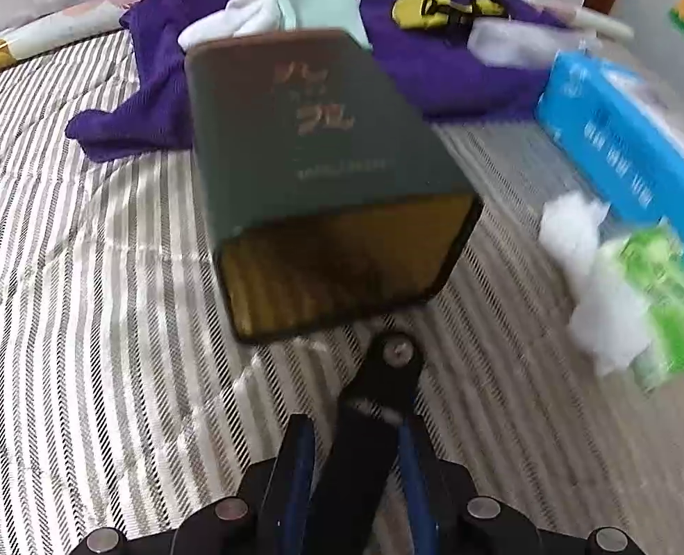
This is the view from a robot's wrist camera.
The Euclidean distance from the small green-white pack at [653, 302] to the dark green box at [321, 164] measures 15 centimeters.
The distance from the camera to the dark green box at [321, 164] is 12 centimeters.
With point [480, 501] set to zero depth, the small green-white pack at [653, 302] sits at 8 centimeters.
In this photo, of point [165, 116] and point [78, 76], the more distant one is point [78, 76].
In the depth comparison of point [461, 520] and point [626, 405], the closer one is point [461, 520].
